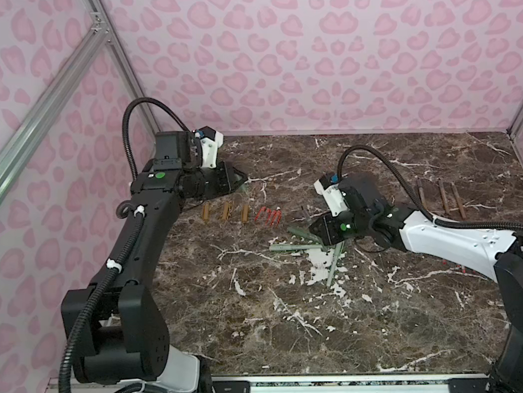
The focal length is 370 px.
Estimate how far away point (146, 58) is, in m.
1.055
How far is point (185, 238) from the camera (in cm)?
98.9
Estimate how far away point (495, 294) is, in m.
0.884
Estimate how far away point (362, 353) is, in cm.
81.1
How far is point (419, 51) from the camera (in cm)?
104.5
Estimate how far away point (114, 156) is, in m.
1.028
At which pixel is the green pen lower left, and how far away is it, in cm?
(275, 246), 96.5 cm
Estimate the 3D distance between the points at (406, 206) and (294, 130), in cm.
66.4
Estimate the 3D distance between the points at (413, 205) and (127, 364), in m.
0.485
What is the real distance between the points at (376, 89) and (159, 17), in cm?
63.3
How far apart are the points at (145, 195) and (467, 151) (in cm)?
96.2
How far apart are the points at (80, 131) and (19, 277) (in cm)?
34.5
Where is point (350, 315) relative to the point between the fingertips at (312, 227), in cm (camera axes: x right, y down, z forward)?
8.9, 19.9, -1.5
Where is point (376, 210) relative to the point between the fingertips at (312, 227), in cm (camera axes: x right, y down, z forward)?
12.2, -6.2, -17.3
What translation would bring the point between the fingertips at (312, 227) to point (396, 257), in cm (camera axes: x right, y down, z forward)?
21.3, 8.9, 7.5
